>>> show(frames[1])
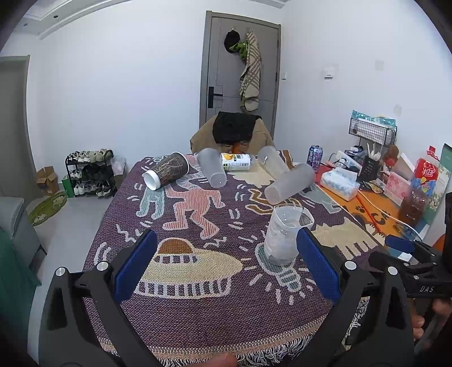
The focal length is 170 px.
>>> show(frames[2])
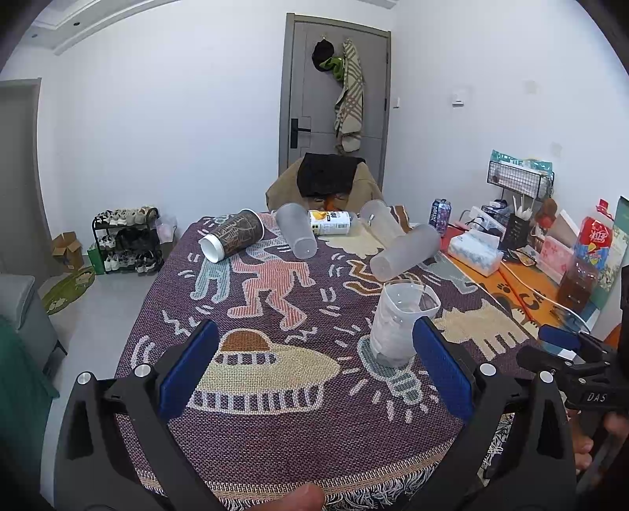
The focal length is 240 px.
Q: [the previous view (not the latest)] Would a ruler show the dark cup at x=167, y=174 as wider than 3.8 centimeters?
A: yes
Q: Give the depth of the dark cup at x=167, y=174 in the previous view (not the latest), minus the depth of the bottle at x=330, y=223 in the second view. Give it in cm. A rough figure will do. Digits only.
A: -12
